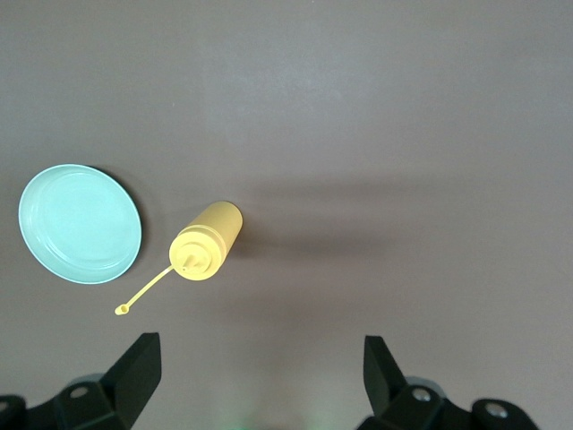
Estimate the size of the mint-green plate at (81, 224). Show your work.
Physical size: about 19.3 cm
Opposite edges: (20, 224), (140, 224)
Apparent size = 140 - 20 = 120 px
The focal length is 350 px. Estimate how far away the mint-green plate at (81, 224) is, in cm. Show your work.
Depth = focal length * physical size / apparent size = 350 * 19.3 / 120 = 56.3 cm
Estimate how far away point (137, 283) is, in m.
0.595
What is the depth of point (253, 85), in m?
0.505
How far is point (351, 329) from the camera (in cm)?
59.9
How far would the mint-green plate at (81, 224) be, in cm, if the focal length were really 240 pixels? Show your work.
Depth = focal length * physical size / apparent size = 240 * 19.3 / 120 = 38.6 cm
